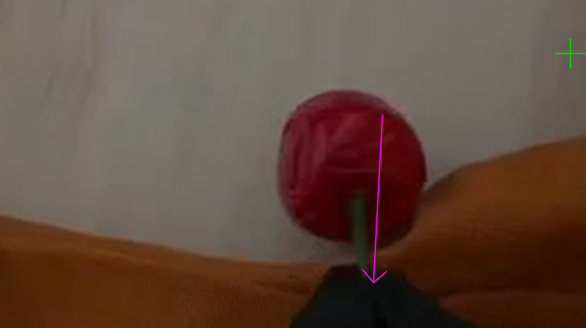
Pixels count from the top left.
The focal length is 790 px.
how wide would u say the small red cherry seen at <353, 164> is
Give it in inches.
1.0 inches
